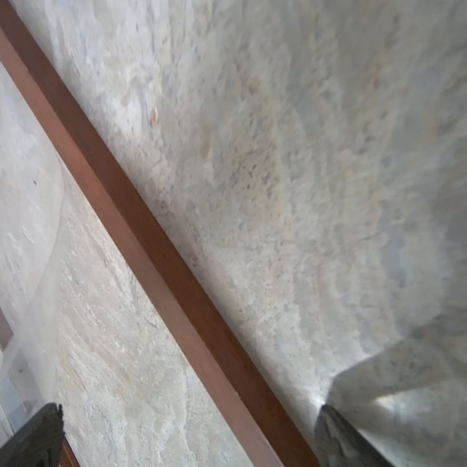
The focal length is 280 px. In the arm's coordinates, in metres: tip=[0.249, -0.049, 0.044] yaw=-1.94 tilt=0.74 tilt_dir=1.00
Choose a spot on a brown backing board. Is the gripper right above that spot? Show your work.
Brown backing board: at (271, 439)
Spot straight below the gripper: (226, 383)
Offset right in the image ≈ 0.019 m
Offset up in the image ≈ -0.014 m
Image right, in the arm's axes = (cos(yaw), sin(yaw)) = (cos(-1.94), sin(-1.94)) = (-0.361, -0.933)
Image up, in the arm's axes = (-sin(yaw), cos(yaw)) = (0.933, -0.361)
Move = offset right × image right + offset up × image up = 0.019 × (-0.361, -0.933) + (-0.014) × (0.933, -0.361) = (-0.020, -0.013) m
Target = tip + move = (0.249, -0.049) + (-0.020, -0.013) = (0.229, -0.062) m
Length of the move = √((-0.020)² + (-0.013)²) = 0.024 m
Lined up (within 0.02 m)? 0.024 ≥ 0.02, so no
